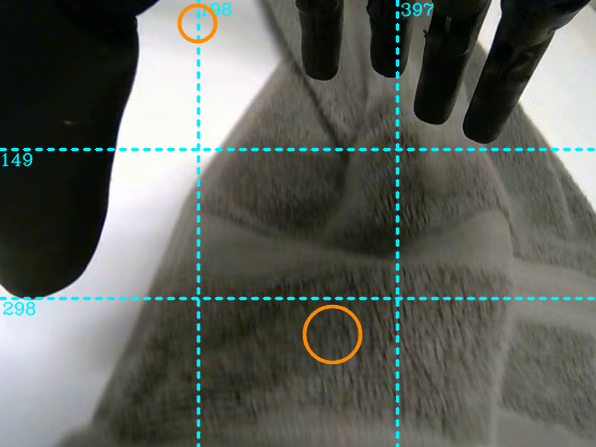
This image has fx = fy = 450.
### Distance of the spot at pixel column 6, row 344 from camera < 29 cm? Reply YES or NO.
YES

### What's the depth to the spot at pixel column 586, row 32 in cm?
Somewhere near 61.6 cm.

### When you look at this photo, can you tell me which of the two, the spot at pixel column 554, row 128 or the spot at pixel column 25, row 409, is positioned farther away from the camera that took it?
Farther: the spot at pixel column 554, row 128

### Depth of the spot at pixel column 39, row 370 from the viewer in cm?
18.4 cm.

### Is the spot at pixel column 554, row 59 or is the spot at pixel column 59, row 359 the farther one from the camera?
I think the spot at pixel column 554, row 59.

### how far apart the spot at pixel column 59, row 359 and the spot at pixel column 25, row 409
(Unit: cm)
About 2.2 cm apart.

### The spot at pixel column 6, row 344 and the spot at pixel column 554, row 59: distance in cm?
Roughly 55.4 cm.

